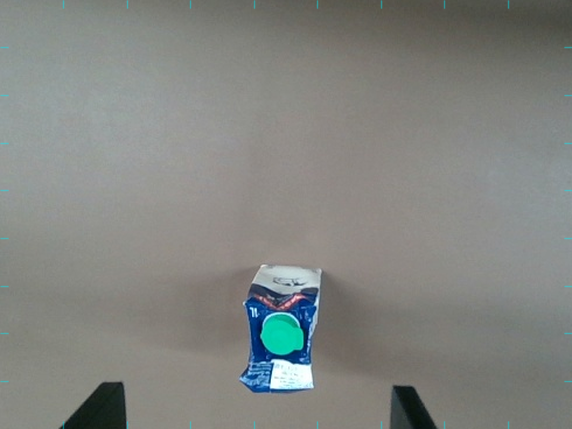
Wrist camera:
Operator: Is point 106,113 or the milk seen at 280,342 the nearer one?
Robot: milk seen at 280,342
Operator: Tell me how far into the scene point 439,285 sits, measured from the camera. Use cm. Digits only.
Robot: 54.2
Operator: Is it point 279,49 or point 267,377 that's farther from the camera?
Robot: point 279,49
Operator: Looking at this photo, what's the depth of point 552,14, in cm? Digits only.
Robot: 51.7
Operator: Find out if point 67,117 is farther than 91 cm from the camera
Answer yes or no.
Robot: no
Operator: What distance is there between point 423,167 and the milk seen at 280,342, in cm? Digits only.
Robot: 28.6
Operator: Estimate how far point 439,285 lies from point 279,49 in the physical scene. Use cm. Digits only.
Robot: 34.1
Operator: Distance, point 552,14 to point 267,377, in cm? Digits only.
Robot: 50.7
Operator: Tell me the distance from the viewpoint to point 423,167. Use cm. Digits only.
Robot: 53.6
